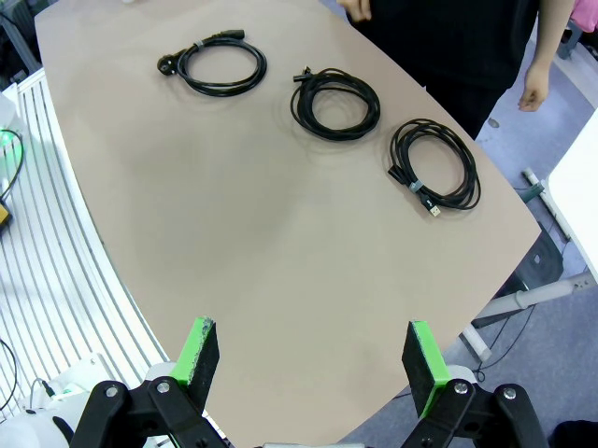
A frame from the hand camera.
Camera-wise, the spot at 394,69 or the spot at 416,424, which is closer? the spot at 394,69
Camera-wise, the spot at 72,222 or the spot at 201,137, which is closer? the spot at 201,137
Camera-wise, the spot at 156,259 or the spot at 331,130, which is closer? the spot at 156,259
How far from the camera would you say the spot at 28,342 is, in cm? around 47.7cm
